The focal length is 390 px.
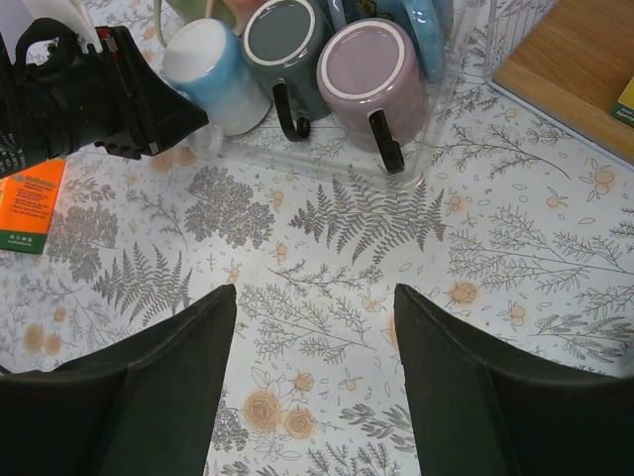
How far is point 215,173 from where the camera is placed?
0.459 m

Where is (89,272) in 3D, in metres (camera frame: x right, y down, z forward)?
(-0.298, 0.039, 0.506)

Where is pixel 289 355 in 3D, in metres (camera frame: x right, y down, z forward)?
(-0.028, 0.113, 0.388)

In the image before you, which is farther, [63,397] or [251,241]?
[251,241]

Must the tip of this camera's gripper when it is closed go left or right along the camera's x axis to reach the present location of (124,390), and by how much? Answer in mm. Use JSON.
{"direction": "left", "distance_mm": 32}

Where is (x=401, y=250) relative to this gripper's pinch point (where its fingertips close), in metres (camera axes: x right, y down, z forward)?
(0.081, -0.012, 0.217)

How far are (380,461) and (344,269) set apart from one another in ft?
0.574

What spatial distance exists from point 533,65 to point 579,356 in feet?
0.810

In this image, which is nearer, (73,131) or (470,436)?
(470,436)

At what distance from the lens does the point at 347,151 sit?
402 mm

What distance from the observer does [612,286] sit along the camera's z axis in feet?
0.990

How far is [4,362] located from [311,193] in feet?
1.634

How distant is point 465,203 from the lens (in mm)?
352

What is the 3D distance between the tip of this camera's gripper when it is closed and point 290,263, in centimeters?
25.7

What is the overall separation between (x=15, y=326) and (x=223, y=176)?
1.247 feet

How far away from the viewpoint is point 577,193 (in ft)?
1.052

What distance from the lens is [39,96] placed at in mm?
266

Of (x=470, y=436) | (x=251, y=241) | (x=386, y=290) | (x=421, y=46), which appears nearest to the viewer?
(x=470, y=436)

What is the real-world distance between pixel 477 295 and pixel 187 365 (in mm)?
294

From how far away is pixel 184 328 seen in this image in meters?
0.099

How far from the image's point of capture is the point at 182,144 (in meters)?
0.485

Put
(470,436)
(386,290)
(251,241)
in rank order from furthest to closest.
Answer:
(251,241) > (386,290) > (470,436)

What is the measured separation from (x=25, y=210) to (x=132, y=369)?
0.573m

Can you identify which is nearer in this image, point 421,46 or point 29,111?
point 29,111

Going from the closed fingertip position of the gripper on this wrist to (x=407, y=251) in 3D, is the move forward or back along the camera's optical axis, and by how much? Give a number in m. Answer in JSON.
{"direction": "forward", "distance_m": 0.214}

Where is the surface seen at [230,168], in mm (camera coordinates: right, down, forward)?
(-101, -86, 452)

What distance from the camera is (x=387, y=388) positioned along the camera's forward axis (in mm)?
350
